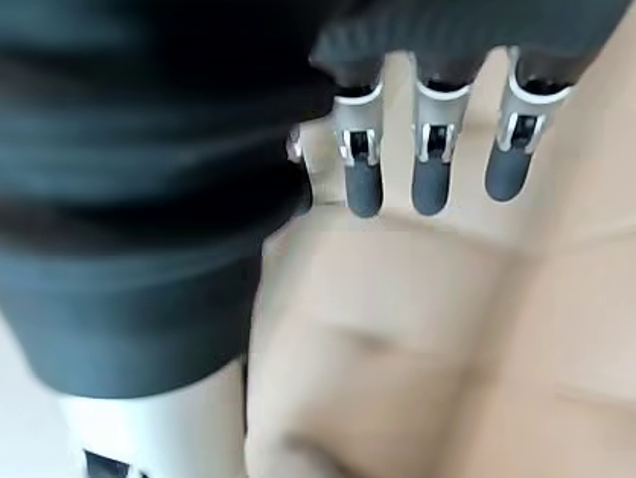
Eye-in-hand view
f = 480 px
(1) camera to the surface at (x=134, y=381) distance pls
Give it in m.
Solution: ~0.065m
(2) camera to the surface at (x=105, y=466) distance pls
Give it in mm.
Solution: ~75mm
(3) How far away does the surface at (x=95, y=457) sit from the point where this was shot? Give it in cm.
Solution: ~7.7cm
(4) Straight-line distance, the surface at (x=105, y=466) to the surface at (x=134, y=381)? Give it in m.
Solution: ~0.021m
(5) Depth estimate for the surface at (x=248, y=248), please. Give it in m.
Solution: ~0.065m
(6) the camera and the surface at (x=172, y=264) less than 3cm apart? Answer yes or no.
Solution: No
